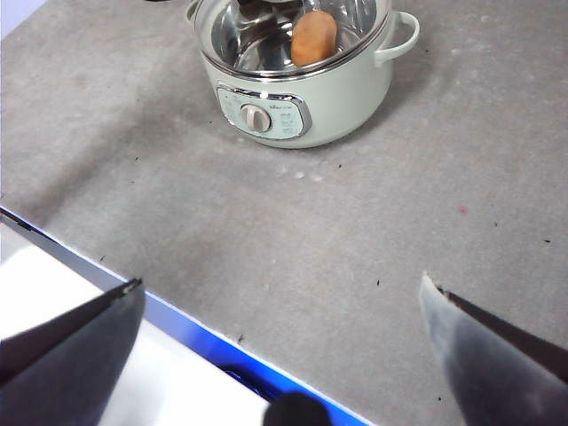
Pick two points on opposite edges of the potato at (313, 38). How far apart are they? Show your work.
Actual size ≈ 5.8 cm
Edges: (291, 38), (335, 38)
Apparent size = 335 - 291 = 44 px
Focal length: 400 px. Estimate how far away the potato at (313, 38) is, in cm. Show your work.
Distance = focal length · actual size / apparent size = 400 · 5.8 / 44 = 52.7 cm
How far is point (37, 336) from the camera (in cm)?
8.7
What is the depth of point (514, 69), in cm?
55.3
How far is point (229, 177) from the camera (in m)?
0.55
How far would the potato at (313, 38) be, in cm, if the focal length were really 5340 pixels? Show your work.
Distance = focal length · actual size / apparent size = 5340 · 5.8 / 44 = 703.9 cm
